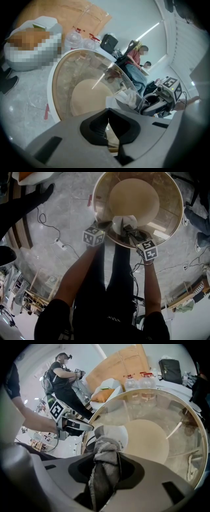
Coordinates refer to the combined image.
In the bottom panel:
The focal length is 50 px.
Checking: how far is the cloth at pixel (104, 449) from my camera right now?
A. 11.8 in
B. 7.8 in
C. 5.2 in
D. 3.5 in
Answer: D
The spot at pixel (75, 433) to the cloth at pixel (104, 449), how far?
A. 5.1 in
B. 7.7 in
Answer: B
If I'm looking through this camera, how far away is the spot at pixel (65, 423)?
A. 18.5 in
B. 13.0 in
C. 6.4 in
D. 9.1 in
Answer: C
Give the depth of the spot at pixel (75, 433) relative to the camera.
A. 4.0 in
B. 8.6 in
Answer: B
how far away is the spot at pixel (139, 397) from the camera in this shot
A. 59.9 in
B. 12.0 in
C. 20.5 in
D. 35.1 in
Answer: B
